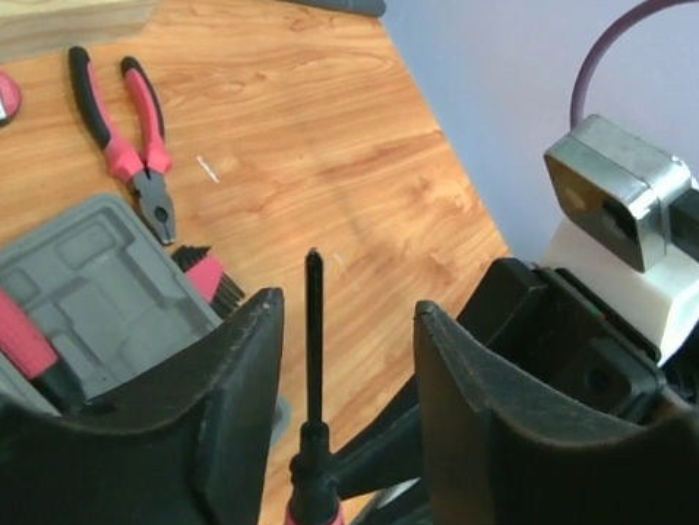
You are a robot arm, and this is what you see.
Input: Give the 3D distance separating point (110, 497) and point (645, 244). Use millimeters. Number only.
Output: 171
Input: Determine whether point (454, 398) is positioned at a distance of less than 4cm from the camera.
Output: no
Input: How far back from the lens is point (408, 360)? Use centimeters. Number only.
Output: 54.3
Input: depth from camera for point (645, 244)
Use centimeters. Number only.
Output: 17.7
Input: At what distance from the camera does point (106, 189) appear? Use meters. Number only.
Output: 0.397
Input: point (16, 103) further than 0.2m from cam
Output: yes
